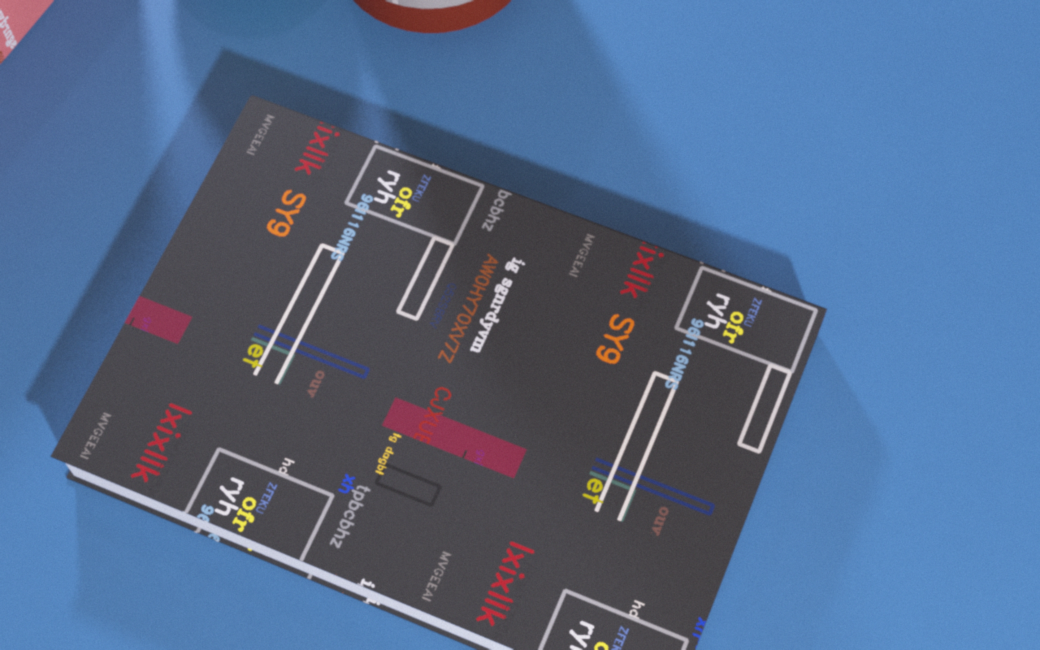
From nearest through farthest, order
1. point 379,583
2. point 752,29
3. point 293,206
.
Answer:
1. point 379,583
2. point 293,206
3. point 752,29

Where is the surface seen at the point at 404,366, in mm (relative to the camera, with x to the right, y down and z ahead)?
(-34, 12, 535)

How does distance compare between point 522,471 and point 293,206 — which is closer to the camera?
point 522,471

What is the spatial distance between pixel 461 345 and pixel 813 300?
11.3cm

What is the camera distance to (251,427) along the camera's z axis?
0.53 m

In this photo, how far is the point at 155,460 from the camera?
0.52 metres

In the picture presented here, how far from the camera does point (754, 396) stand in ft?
1.74

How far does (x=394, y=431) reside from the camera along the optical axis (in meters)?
0.53

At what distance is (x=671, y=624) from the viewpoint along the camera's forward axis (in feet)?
1.65

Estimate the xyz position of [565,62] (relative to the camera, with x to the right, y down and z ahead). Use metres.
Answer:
(0.015, -0.087, 0.600)

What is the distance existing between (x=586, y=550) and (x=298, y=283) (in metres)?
0.12

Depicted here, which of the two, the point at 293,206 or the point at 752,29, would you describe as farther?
the point at 752,29

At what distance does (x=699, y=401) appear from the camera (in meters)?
0.53

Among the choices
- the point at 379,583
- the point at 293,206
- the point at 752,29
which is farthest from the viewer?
the point at 752,29

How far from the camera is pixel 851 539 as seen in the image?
21.03 inches

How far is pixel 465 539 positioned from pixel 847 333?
13.9cm

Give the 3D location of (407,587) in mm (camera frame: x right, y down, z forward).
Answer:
(-32, 74, 509)

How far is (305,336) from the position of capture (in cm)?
53.9

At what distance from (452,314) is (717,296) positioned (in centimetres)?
8.0

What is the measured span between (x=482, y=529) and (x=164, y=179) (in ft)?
0.54

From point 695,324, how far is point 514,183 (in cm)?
8.3

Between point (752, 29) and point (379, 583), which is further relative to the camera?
point (752, 29)

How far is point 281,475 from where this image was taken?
1.713 feet
